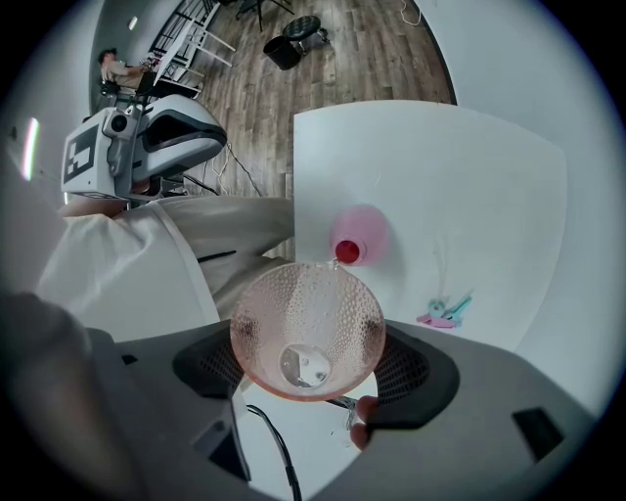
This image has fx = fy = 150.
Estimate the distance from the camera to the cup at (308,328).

3.4 in

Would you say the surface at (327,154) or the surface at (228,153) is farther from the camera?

the surface at (228,153)

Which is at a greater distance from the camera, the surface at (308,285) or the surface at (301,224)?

the surface at (301,224)

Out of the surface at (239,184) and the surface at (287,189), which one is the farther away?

the surface at (239,184)

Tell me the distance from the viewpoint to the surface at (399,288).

10.0 in

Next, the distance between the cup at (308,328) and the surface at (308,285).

1.1 in

